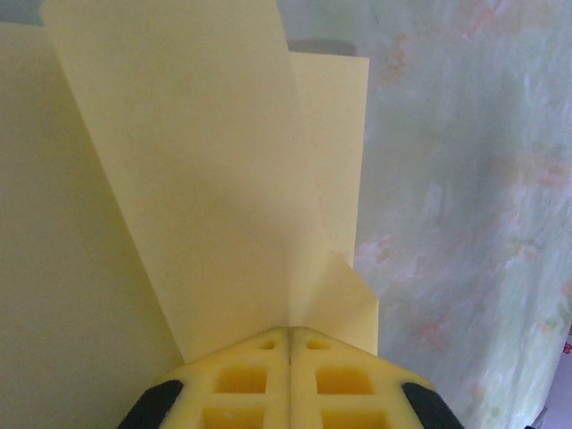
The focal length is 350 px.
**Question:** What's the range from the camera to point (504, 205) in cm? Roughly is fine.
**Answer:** The camera sees point (504, 205) at a depth of 19 centimetres.

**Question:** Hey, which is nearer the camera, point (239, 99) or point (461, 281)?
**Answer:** Looking at point (239, 99) and point (461, 281), the camera sits closer to point (239, 99).

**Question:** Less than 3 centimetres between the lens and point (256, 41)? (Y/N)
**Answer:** N

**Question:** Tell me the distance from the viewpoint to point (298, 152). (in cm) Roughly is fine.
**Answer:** Point (298, 152) has a depth from the camera of 8 centimetres.

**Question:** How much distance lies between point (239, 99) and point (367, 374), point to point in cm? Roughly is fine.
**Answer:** The distance separating point (239, 99) and point (367, 374) is roughly 6 centimetres.

